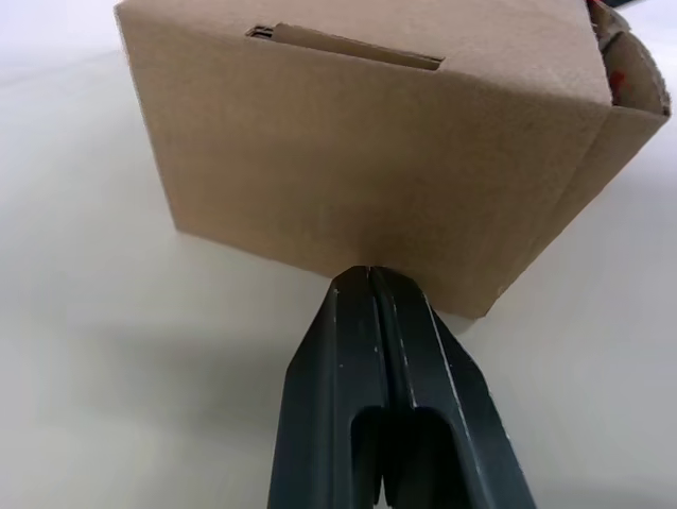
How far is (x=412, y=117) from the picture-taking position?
2.72 inches

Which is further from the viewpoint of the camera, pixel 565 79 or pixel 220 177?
pixel 220 177

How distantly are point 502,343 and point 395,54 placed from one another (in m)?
0.067

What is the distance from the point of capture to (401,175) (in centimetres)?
7.7

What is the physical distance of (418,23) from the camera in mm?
76

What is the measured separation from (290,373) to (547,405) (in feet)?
0.191

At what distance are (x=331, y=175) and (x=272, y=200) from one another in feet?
0.056

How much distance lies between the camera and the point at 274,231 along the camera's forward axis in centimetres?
10.0

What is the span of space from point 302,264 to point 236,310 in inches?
0.79

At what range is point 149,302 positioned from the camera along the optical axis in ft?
0.319

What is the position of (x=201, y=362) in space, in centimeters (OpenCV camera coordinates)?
(-2.9, 2.3, 8.8)

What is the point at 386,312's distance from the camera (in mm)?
72

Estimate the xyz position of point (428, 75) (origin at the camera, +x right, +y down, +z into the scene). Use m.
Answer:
(0.014, -0.028, 0.064)

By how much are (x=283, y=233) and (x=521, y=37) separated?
0.206 ft

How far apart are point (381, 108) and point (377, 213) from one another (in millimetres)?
22

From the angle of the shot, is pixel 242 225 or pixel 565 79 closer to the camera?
pixel 565 79

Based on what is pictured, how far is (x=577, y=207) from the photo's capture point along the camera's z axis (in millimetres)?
74

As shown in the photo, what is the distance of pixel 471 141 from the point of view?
6.8 centimetres

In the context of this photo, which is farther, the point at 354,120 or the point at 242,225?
the point at 242,225

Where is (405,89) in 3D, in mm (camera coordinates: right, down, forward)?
(11, -26, 67)

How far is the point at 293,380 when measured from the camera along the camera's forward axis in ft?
0.205
